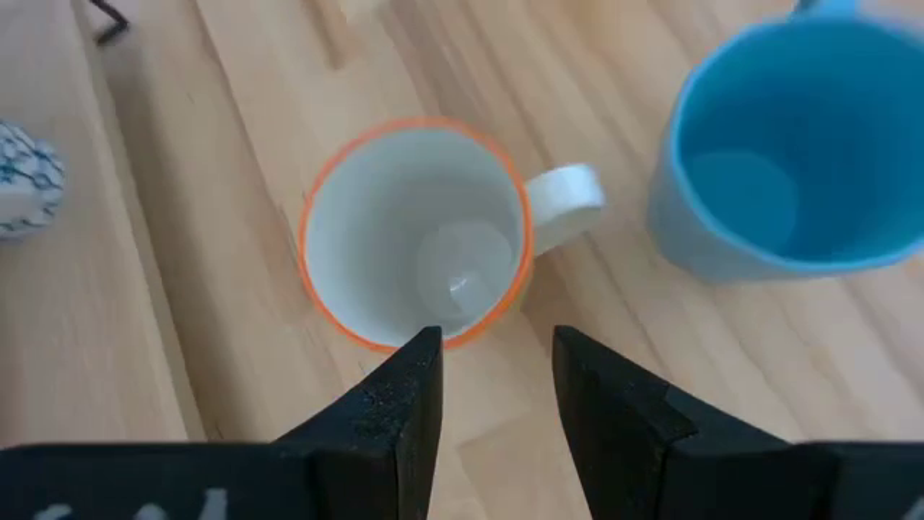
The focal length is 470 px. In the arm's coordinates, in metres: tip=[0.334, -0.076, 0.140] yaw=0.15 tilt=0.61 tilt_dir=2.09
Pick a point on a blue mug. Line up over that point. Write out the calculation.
Blue mug: pixel (787, 145)
Spot straight below the gripper: (547, 354)
Offset right in the picture ≈ 0.115 m
Offset up in the picture ≈ 0.094 m
Picture right, in the arm's axes = (cos(yaw), sin(yaw)) = (cos(0.15), sin(0.15)) = (0.989, 0.149)
Picture up, in the arm's axes = (-sin(yaw), cos(yaw)) = (-0.149, 0.989)
Move = offset right · picture right + offset up · picture up = 0.115 · (0.989, 0.149) + 0.094 · (-0.149, 0.989) = (0.100, 0.110) m
Goal = tip + move = (0.334, -0.076) + (0.100, 0.110) = (0.434, 0.034) m
Distance to move = √(0.100² + 0.110²) = 0.149 m
Lined up before the move (within 0.02 m)? 0.149 ≥ 0.02, so no
